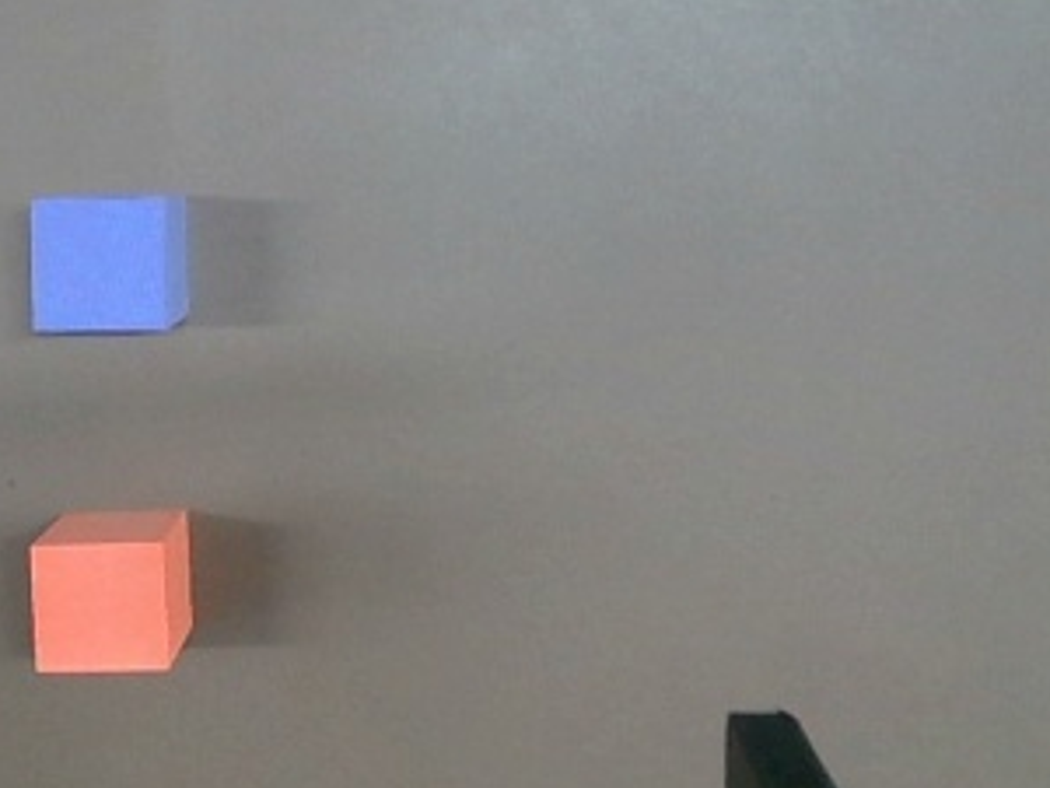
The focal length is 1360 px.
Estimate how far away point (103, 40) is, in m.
0.660
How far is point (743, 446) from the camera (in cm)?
66.9
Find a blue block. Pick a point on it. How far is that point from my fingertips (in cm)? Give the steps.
Where the fingertips would meet: pixel (329, 740), depth: about 16.4 cm
Blue block: pixel (110, 274), depth: about 60.5 cm
Ahead = object depth - fingertip depth = 60.5 - 16.4 = 44.1 cm
Right of the fingertips: about -12.7 cm
Down from the fingertips: about -4.7 cm
Straight-line distance = sqrt(ahead^2 + right^2 + down^2) = sqrt(44.1^2 + (-12.7)^2 + (-4.7)^2) = 46.1 cm
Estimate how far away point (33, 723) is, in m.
0.689
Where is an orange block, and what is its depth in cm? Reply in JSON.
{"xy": [110, 572], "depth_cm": 61.7}
